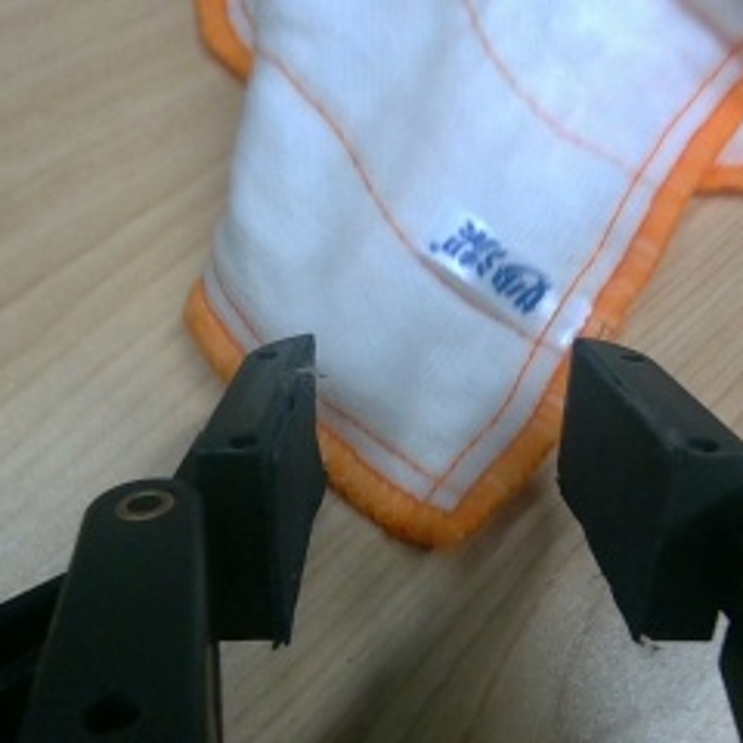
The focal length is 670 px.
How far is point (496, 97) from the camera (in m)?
0.136
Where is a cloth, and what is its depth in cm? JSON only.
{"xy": [484, 147], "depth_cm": 13.3}
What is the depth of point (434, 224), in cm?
12.6
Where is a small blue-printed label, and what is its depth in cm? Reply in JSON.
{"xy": [469, 252], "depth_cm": 12.5}
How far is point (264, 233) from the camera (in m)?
0.123
